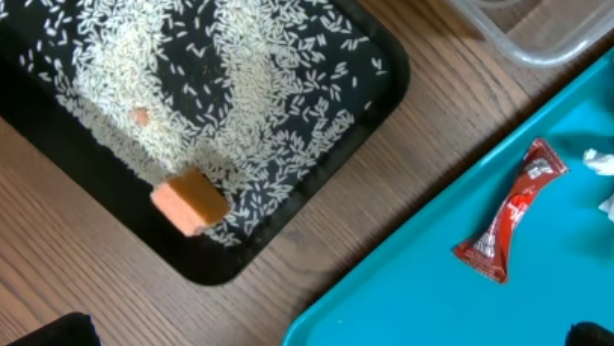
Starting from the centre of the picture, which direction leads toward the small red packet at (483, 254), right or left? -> right
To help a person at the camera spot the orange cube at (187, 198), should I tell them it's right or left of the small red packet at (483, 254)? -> left
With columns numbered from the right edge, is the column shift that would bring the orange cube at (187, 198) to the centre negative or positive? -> negative
